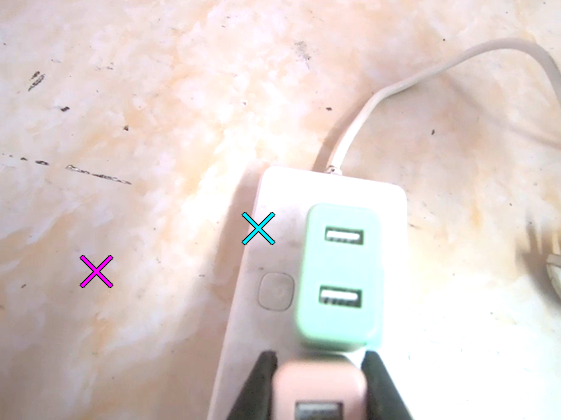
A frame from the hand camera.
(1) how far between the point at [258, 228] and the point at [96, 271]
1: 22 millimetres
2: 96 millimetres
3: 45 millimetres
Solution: 2: 96 millimetres
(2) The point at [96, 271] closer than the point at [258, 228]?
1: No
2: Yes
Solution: 1: No
